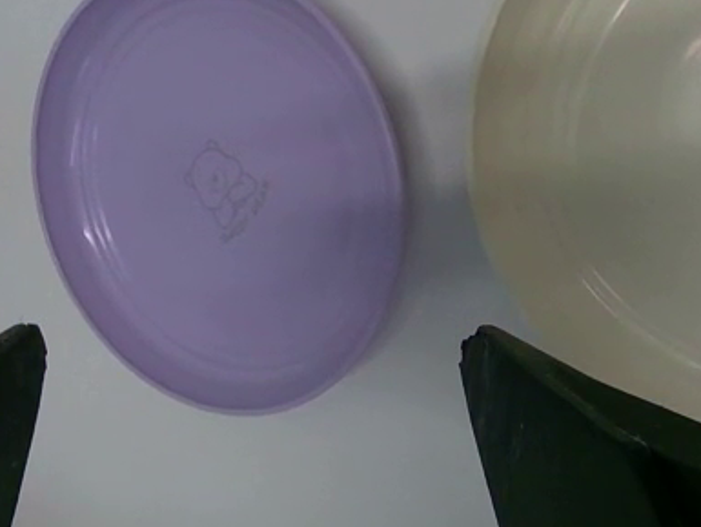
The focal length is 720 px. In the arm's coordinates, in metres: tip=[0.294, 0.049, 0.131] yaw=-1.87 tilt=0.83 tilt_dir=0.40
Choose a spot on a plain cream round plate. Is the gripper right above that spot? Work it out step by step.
Plain cream round plate: pixel (689, 154)
Going straight down, the gripper lands at: (481, 212)
Gap right in the picture ≈ 0.065 m
Gap up in the picture ≈ 0.027 m
Picture right, in the arm's axes = (cos(yaw), sin(yaw)) = (cos(-1.87), sin(-1.87)) = (-0.295, -0.956)
Picture up, in the arm's axes = (-sin(yaw), cos(yaw)) = (0.956, -0.295)
Move = gap right * picture right + gap up * picture up = 0.065 * (-0.295, -0.956) + 0.027 * (0.956, -0.295) = (0.007, -0.070) m
Target = tip + move = (0.294, 0.049) + (0.007, -0.070) = (0.301, -0.021) m
Distance to move = sqrt(0.007^2 + (-0.070)^2) = 0.070 m
Lined up (within 0.02 m)? 0.070 >= 0.02, so no
